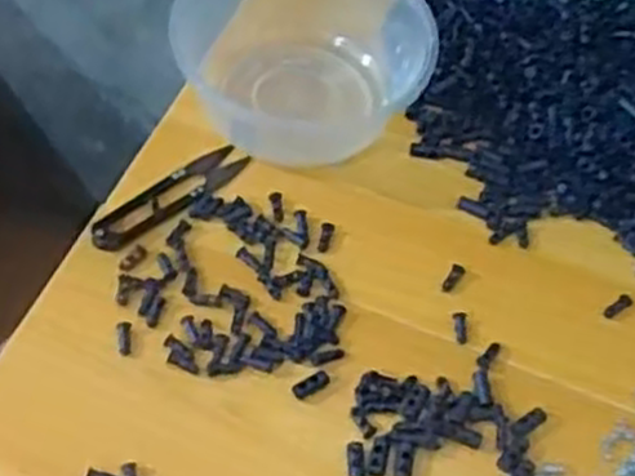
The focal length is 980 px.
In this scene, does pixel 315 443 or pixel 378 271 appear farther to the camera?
pixel 378 271

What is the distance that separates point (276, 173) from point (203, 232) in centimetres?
5.7

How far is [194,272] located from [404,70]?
163 millimetres

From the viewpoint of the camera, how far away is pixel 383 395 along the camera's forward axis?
0.475 meters

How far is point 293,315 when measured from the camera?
498mm

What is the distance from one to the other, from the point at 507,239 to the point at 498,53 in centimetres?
13.1

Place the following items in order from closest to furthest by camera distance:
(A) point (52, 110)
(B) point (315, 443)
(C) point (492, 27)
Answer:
1. (B) point (315, 443)
2. (C) point (492, 27)
3. (A) point (52, 110)

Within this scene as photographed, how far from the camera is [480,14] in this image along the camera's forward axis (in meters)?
0.626

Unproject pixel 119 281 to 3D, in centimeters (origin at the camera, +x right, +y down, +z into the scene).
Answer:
(-10.2, 2.2, 50.1)

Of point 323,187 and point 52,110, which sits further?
point 52,110

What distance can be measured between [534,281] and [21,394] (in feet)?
0.880

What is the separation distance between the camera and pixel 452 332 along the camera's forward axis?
0.500 metres

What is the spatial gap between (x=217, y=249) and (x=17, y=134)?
1.918 feet

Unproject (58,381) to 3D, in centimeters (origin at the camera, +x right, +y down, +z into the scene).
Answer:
(-12.3, 6.8, 46.1)

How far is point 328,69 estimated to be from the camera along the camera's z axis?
60.8 cm

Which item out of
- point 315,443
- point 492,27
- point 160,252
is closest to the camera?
point 315,443

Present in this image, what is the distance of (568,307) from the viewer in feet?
1.700

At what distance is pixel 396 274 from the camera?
20.48 inches

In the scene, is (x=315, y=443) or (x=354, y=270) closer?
(x=315, y=443)

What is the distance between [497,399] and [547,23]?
261mm

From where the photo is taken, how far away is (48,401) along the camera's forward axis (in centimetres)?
45.5

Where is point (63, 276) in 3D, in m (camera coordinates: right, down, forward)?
(-0.130, 0.020, 0.499)

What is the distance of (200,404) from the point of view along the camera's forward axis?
0.466m
